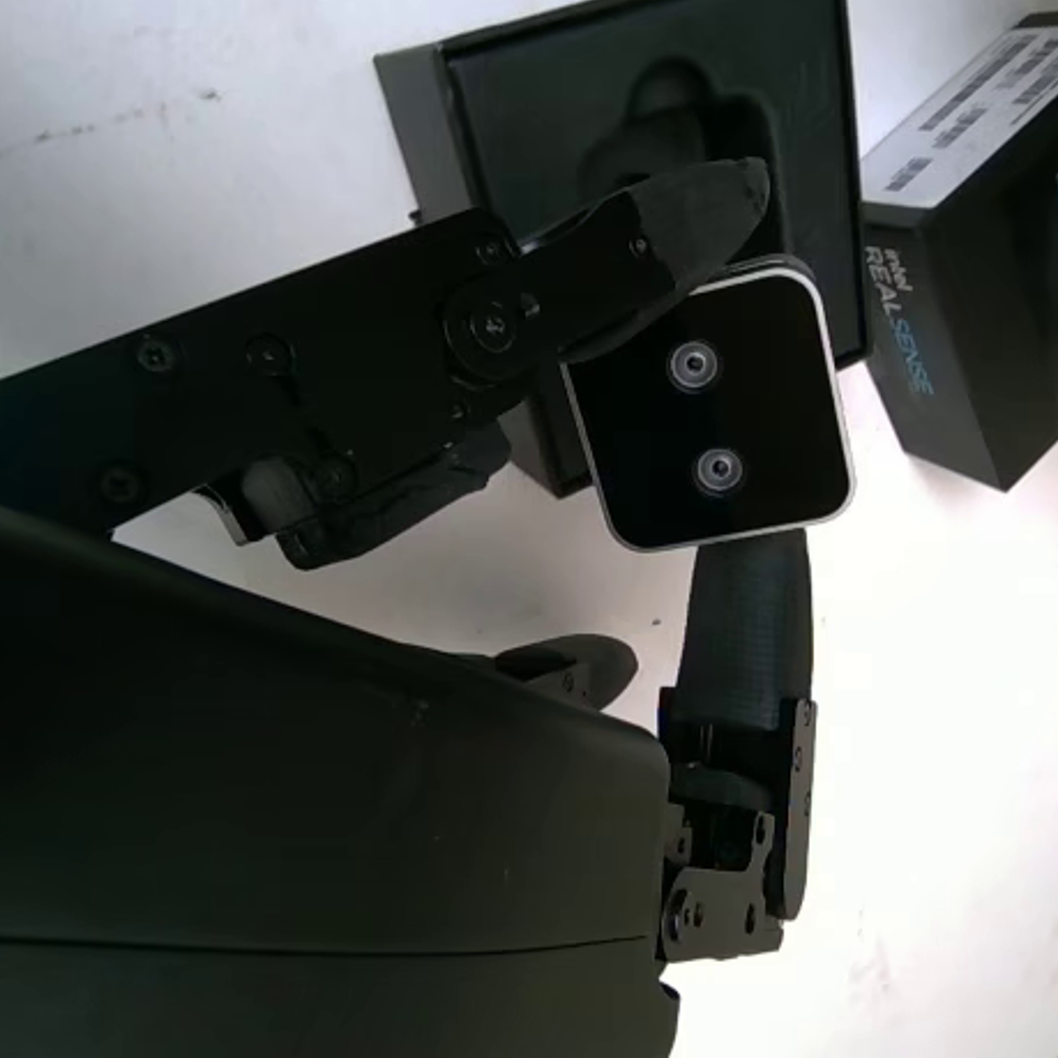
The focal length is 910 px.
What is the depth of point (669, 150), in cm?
17.4
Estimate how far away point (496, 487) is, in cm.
22.1
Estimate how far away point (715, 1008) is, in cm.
35.9
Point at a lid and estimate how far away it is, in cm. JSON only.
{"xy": [1019, 240], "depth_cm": 22.5}
